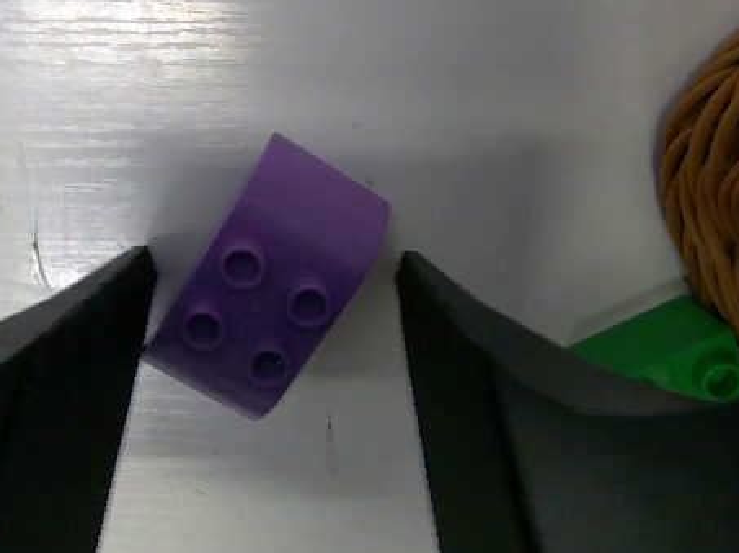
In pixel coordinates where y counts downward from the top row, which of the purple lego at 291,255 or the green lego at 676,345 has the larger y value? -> the green lego
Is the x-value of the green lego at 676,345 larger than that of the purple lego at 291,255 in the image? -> yes
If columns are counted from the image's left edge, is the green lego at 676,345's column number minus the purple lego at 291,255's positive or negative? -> positive
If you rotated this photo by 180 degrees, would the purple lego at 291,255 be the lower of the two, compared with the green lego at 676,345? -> yes
